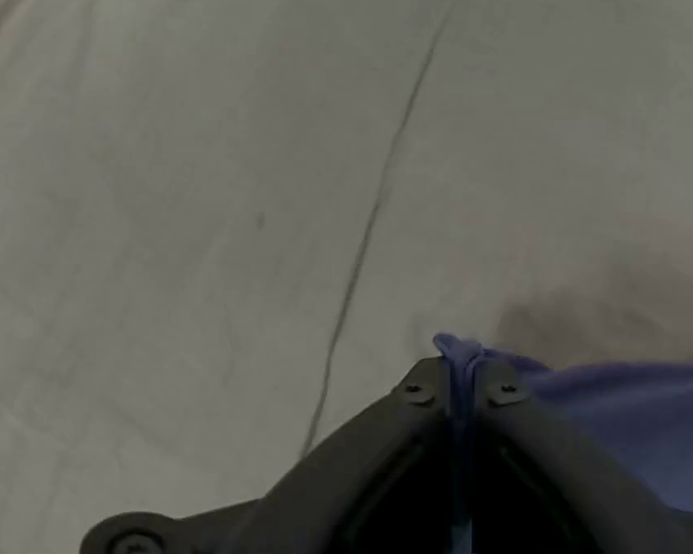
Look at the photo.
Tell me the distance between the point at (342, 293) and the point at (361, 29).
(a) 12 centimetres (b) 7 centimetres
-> a
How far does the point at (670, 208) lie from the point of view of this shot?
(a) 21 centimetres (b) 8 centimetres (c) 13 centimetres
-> c
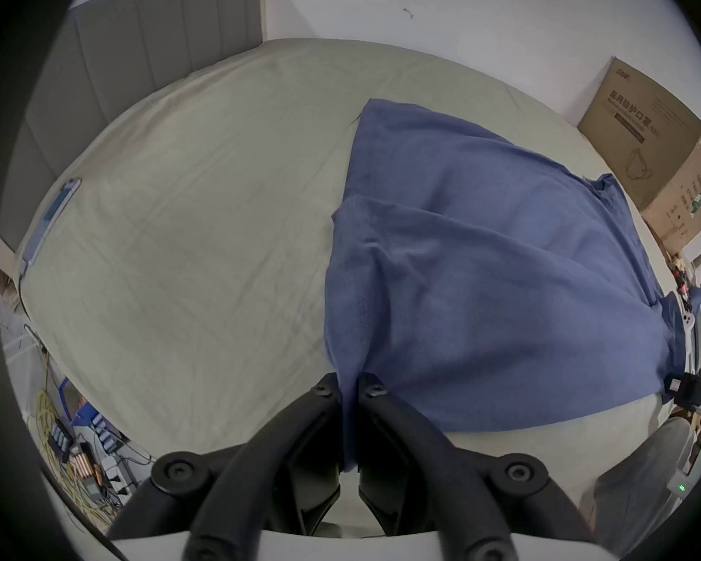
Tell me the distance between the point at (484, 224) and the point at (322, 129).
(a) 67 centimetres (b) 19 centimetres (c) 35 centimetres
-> b
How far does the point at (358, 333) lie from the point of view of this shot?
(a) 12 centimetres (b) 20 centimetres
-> a
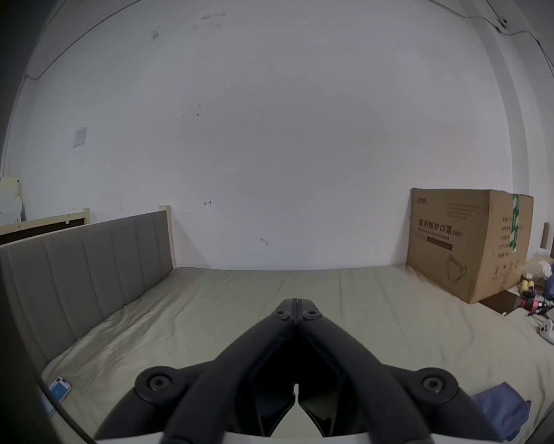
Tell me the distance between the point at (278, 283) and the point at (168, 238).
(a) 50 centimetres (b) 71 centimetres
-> b
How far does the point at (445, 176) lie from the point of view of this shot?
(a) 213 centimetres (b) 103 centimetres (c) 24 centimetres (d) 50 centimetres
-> b
